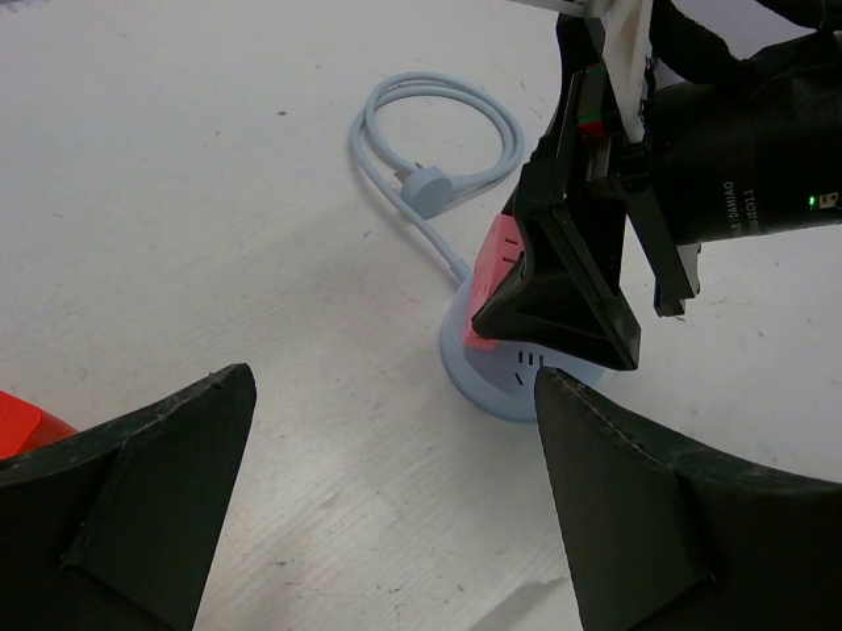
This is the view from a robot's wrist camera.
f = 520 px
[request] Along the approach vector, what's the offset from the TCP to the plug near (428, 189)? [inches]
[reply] 8.6 inches more.
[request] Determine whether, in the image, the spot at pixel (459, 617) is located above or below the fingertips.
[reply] The spot at pixel (459, 617) appears below the fingertips in the image.
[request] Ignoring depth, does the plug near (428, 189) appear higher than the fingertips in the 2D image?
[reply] Yes.
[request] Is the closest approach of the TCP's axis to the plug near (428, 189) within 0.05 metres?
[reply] No.
